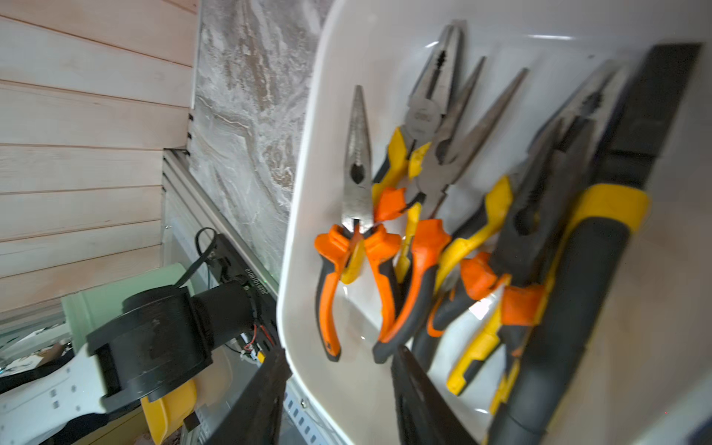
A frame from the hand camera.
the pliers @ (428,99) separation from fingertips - 13.1 centimetres
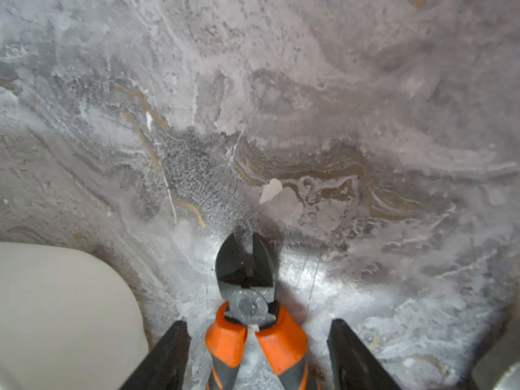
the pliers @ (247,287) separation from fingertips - 1.9 centimetres
